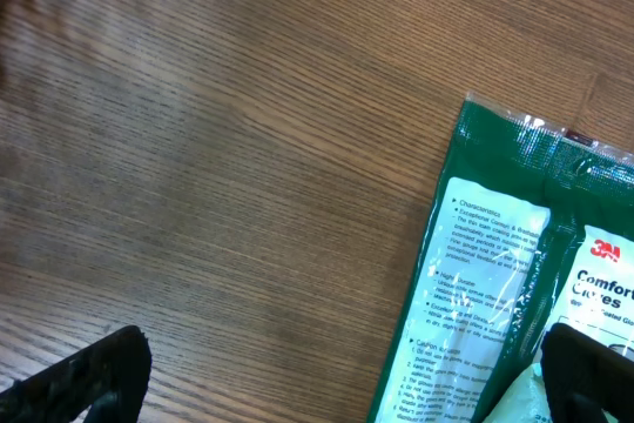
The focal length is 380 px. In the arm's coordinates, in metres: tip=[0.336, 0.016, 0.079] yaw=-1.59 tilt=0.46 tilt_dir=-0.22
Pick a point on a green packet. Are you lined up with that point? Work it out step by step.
Green packet: pixel (552, 246)
Going straight down, the gripper lands at: (327, 280)
Gap right in the image ≈ 0.109 m
Gap up in the image ≈ 0.018 m
Image right, in the arm's axes = (cos(yaw), sin(yaw)) = (cos(-1.59), sin(-1.59)) = (-0.019, -1.000)
Image up, in the arm's axes = (-sin(yaw), cos(yaw)) = (1.000, -0.019)
Move = gap right * image right + gap up * image up = 0.109 * (-0.019, -1.000) + 0.018 * (1.000, -0.019) = (0.016, -0.109) m
Target = tip + move = (0.336, 0.016) + (0.016, -0.109) = (0.352, -0.093) m
Length of the move = sqrt(0.016^2 + (-0.109)^2) = 0.110 m
Lined up (within 0.02 m)? 0.110 >= 0.02, so no
